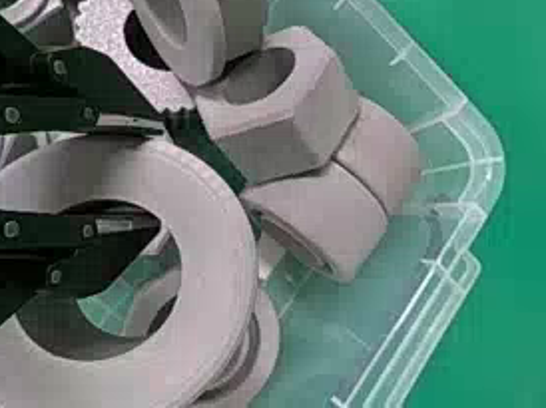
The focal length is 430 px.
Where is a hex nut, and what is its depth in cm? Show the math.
Pixel: (277, 110)
Edge pixels: (226, 154), (342, 66)
Span in the image = sqrt((342 - 226)^2 + (154 - 66)^2) = 146 px
Actual span ≈ 8.5 cm
Distance from the camera = focal length * actual span / span in the image = 430 * 8.5 / 146 = 25.0 cm
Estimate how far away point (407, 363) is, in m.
0.234
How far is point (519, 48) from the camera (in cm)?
49.0
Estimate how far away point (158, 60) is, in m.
0.306
